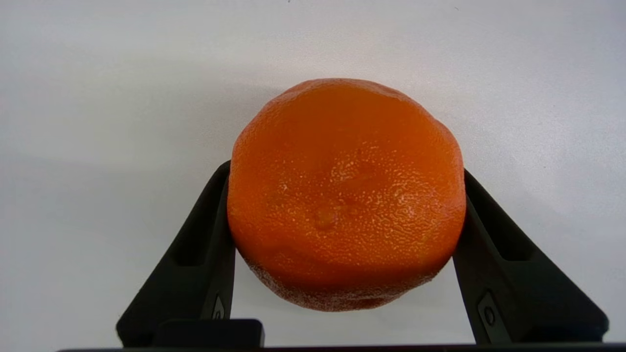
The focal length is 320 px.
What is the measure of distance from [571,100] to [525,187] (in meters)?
0.043

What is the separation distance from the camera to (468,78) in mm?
140

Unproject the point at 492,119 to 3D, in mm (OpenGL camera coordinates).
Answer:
(79, 28, -142)

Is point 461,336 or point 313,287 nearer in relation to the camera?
point 313,287

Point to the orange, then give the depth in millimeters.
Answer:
(344, 195), 72 millimeters

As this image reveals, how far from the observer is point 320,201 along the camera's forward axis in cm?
7.3

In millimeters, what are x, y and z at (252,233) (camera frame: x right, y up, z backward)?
(-16, -13, -78)

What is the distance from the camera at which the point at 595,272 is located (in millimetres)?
152

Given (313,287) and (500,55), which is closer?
(313,287)

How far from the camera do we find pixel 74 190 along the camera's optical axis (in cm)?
15.6

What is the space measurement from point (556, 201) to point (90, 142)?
0.225m

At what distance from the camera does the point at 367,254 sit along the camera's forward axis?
7.2cm

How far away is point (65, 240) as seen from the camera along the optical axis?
16.0 centimetres

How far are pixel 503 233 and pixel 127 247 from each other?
167mm

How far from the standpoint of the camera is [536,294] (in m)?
0.068

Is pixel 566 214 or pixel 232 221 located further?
pixel 566 214

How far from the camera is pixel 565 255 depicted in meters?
0.152

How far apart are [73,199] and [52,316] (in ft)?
0.222
